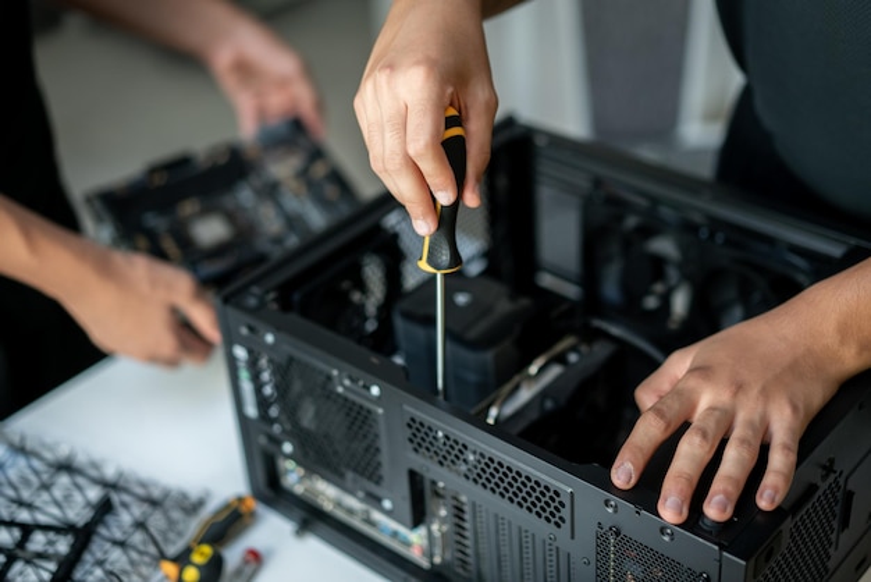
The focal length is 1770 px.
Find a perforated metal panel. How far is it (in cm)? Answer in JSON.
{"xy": [489, 472], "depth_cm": 117.5}
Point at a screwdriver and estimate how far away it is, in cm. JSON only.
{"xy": [445, 233], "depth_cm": 117.6}
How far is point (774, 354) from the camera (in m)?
1.164
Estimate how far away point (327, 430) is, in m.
1.295
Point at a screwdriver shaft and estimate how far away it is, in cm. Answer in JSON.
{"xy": [440, 334], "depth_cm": 124.3}
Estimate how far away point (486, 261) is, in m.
1.507
